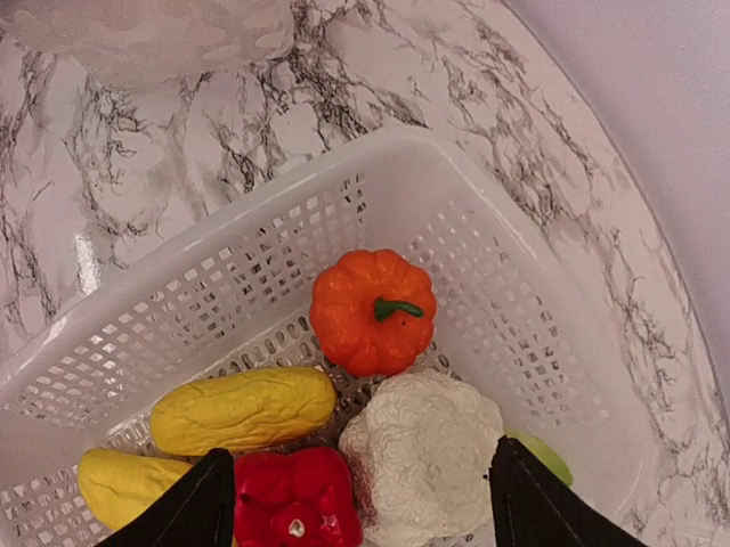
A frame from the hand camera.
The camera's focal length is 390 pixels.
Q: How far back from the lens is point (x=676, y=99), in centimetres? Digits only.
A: 29.1
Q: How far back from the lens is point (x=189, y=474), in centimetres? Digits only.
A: 7.7
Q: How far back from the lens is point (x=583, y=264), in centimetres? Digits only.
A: 32.0
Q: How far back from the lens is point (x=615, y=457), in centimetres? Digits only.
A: 18.3
